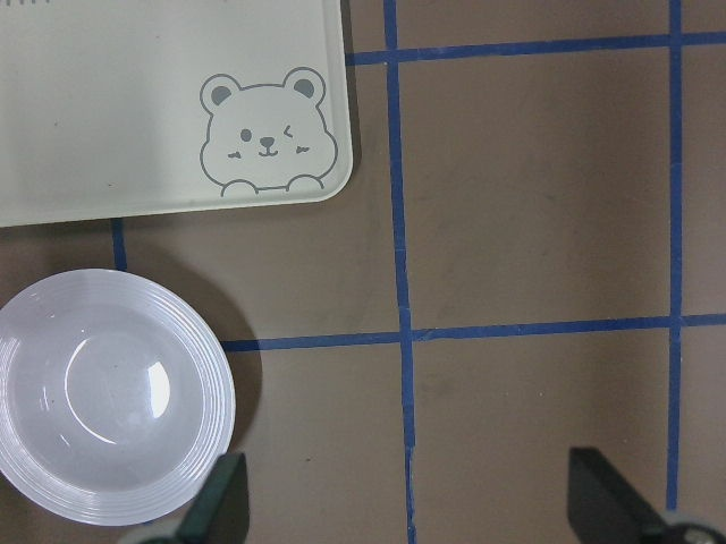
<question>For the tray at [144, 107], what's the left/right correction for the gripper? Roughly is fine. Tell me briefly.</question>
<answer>About 0.20m to the left.</answer>
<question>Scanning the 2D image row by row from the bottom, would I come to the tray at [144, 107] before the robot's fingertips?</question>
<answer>No.</answer>
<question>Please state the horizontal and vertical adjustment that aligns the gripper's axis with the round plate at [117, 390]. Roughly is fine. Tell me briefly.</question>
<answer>It's 0.23m to the left and 0.08m down.</answer>
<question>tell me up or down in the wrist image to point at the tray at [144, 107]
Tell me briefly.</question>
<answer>Shift up.</answer>
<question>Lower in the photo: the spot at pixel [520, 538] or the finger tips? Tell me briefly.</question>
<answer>The spot at pixel [520, 538] is lower in the photo.</answer>
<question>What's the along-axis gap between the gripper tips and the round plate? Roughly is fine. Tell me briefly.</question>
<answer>That'd be 0.30m.</answer>
